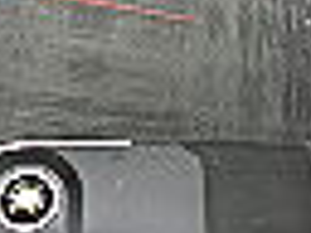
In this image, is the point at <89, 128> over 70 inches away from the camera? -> Nope
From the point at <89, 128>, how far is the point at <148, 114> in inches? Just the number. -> 3.9
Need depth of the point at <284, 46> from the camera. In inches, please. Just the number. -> 33.6
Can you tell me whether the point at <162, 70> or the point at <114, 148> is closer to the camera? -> point at <114, 148>
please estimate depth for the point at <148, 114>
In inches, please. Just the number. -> 29.4
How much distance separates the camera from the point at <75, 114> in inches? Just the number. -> 28.0
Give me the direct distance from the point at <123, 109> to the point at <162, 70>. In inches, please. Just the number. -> 4.0
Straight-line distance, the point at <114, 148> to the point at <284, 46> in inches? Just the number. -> 21.0
